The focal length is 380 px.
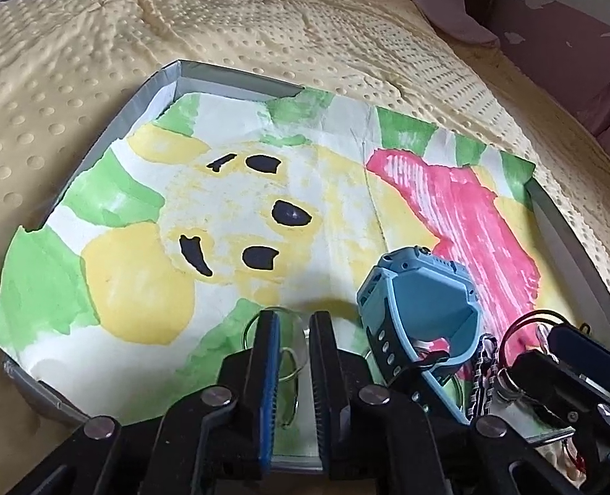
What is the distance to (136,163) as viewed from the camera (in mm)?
192

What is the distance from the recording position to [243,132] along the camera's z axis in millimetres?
255

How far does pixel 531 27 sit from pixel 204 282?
1.651 m

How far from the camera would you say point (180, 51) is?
295 millimetres

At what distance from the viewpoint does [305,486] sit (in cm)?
11.6

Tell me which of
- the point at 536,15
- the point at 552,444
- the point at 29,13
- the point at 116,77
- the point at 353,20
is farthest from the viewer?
the point at 536,15

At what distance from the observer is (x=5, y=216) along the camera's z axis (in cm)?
14.1

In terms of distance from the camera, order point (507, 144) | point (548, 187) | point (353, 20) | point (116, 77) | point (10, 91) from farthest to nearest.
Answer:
1. point (353, 20)
2. point (507, 144)
3. point (548, 187)
4. point (116, 77)
5. point (10, 91)

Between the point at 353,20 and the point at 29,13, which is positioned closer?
the point at 29,13

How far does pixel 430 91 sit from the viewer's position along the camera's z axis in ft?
1.564

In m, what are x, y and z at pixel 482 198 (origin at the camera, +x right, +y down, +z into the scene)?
(0.155, -0.041, 0.304)

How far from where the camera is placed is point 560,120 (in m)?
0.893

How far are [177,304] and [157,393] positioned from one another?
41 millimetres

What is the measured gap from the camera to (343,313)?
17.8 centimetres

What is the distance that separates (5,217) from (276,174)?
0.161 metres

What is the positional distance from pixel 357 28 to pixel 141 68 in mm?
491

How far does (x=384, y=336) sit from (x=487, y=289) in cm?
13.2

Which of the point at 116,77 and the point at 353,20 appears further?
the point at 353,20

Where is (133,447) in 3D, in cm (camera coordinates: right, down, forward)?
(-3.5, 4.2, 6.6)

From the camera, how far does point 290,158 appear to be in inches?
9.93

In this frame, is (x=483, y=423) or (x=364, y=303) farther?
(x=364, y=303)

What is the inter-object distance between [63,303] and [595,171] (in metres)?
1.037

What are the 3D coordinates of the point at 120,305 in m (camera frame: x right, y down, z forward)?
(-0.073, 0.024, 0.138)
